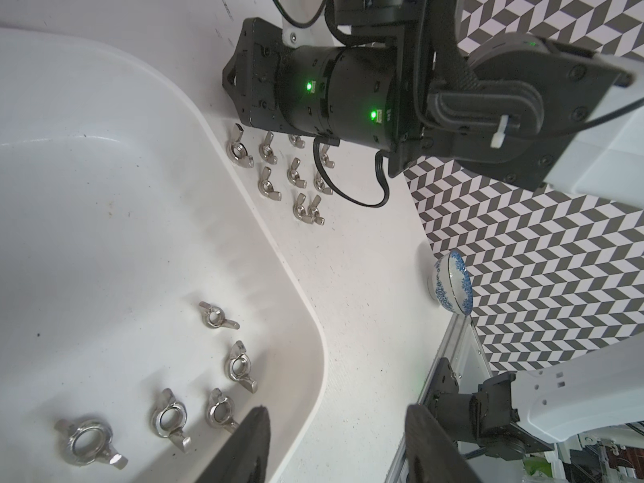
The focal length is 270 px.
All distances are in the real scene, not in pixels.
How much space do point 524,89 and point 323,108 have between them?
116 mm

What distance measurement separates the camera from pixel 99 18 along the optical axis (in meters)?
0.209

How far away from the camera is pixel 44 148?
166 mm

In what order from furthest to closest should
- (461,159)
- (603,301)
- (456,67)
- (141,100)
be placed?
(603,301) → (141,100) → (461,159) → (456,67)

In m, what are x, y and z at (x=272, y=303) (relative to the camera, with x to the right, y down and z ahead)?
(-0.040, 0.049, 0.220)

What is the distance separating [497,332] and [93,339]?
2.374 feet

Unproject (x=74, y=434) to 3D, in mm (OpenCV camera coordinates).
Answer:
(-135, 98, 141)

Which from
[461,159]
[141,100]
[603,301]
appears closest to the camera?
[461,159]

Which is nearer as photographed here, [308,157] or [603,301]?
[308,157]

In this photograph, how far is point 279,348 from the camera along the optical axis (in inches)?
9.11

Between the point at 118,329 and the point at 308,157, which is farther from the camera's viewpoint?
the point at 308,157

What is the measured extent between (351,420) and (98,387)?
9.54 inches

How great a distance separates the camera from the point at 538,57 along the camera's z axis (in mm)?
130

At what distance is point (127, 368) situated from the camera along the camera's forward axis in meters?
0.166

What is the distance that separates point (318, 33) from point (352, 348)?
0.300 m

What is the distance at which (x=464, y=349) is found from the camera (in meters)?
0.554

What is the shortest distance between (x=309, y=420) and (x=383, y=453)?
210 mm

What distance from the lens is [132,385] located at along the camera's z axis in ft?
0.541

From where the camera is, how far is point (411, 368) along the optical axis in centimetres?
40.9

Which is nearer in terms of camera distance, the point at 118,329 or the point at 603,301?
the point at 118,329

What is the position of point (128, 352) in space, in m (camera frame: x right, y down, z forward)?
(-0.123, 0.066, 0.168)

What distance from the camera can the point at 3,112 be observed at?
15.5 cm

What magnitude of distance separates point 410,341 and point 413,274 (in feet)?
0.369
